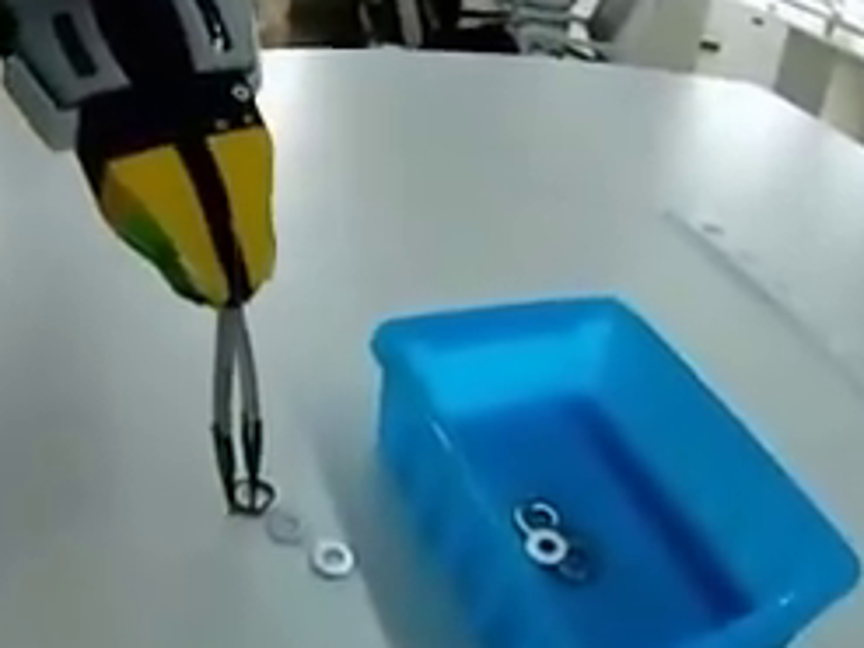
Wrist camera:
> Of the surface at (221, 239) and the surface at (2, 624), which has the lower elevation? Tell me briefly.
It's the surface at (2, 624).
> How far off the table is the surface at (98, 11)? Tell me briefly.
It's 17.0 cm up.
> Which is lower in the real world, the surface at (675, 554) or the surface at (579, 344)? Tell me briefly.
It's the surface at (675, 554).
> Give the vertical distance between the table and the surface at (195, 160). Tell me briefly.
Its height is 13.0 cm.
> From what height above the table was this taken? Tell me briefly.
The camera is at 21.1 cm.
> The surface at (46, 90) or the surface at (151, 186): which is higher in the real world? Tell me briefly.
The surface at (46, 90) is higher.
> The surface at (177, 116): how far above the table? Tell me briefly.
Its height is 14.2 cm.
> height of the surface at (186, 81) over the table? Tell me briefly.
It's 14.9 cm up.
